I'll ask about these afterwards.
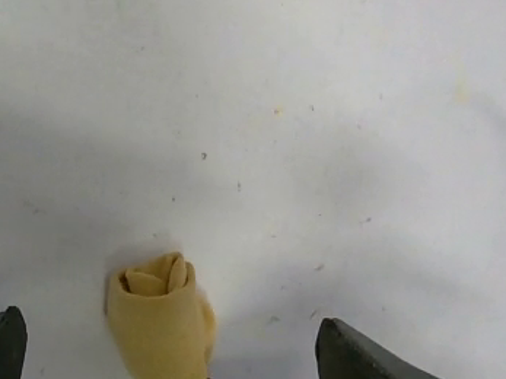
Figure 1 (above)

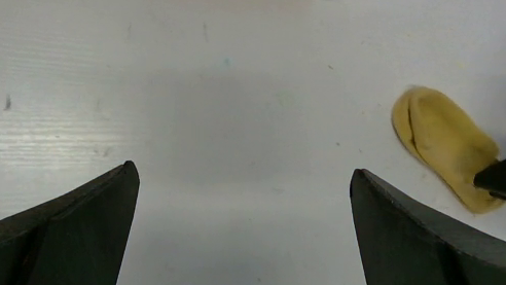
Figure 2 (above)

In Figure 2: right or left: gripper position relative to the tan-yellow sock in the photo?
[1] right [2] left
2
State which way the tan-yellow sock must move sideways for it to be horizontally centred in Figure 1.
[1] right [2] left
1
